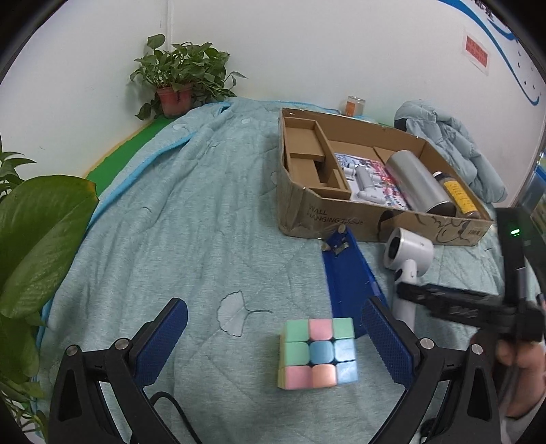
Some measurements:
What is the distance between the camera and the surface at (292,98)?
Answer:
The camera is 0.836 m from the surface at (292,98).
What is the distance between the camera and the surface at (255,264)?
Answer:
The camera is 0.260 m from the surface at (255,264).
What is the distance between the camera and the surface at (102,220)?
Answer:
The camera is 0.258 m from the surface at (102,220).
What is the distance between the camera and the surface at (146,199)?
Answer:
The camera is 0.303 m from the surface at (146,199).
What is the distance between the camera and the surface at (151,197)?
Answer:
The camera is 0.305 m from the surface at (151,197).
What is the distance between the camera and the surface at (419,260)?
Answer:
The camera is 0.228 m from the surface at (419,260).
